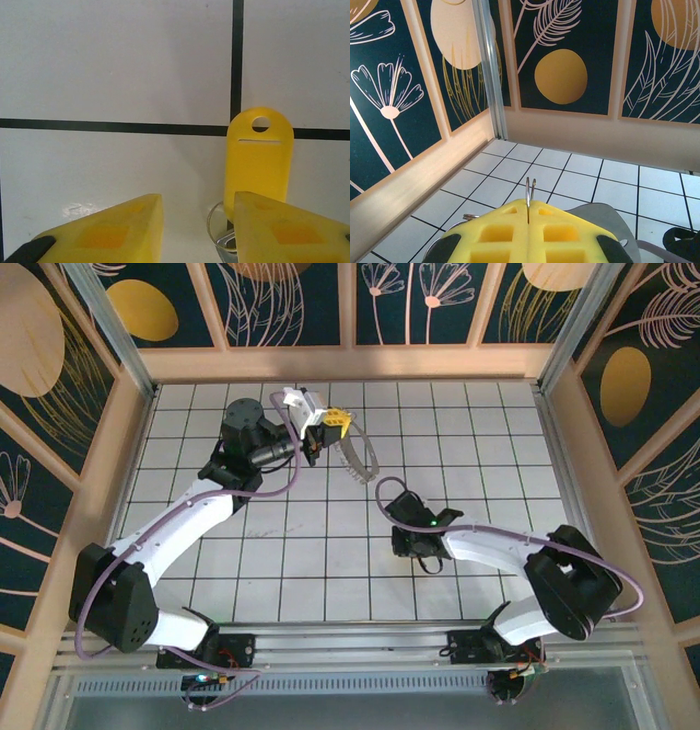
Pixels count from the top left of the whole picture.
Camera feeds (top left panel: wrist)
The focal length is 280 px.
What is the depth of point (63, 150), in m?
0.113
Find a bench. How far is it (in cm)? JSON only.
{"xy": [107, 38], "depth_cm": 10.6}
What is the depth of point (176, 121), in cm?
10.6
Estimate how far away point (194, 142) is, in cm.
10.6
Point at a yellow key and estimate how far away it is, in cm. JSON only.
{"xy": [259, 154], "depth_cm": 9.5}
